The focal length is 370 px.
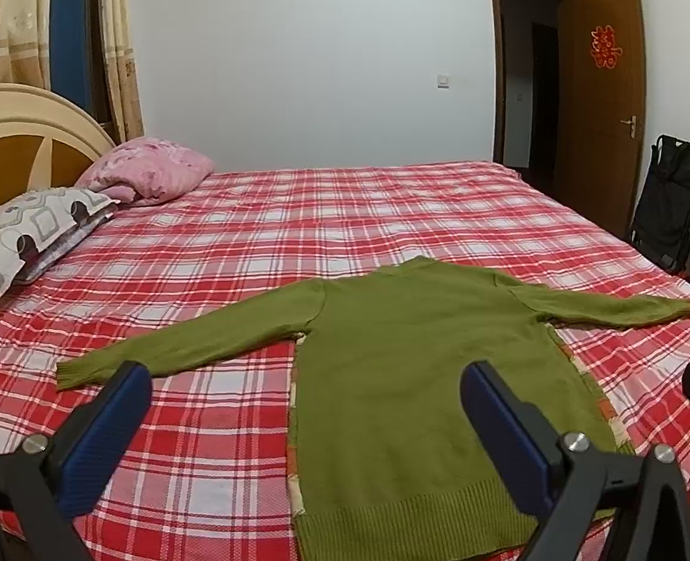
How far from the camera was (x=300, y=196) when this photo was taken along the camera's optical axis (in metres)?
1.204

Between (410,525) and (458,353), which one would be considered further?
(458,353)

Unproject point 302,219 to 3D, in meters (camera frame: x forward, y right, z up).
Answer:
(1.008, -0.118, 0.169)

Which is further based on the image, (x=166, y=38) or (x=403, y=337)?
(x=166, y=38)

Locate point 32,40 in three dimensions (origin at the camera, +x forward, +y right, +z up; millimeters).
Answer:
(780, -1151, 897)

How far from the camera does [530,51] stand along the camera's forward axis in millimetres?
3464

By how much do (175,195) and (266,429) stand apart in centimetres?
107.7

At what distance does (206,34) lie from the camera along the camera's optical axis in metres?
1.822

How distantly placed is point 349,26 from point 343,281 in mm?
2073

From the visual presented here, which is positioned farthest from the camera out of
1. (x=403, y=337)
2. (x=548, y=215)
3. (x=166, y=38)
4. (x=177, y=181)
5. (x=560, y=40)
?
(x=560, y=40)

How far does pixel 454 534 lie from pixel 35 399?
0.546 meters

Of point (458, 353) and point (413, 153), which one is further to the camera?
point (413, 153)

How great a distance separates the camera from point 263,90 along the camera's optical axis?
81.79 inches

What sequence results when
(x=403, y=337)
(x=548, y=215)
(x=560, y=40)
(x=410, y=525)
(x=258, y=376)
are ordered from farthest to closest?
(x=560, y=40) → (x=548, y=215) → (x=403, y=337) → (x=258, y=376) → (x=410, y=525)

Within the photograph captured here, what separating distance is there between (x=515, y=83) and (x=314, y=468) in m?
4.665

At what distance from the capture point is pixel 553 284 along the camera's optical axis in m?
0.680

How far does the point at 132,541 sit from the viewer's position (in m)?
0.249

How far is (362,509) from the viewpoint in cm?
30.9

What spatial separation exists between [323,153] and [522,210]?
5.164 feet

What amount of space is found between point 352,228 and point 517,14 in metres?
4.305

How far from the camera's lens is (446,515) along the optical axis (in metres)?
0.300

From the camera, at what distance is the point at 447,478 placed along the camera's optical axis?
33.4 centimetres

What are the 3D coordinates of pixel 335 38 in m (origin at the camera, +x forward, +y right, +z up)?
(2.000, -0.024, 1.540)
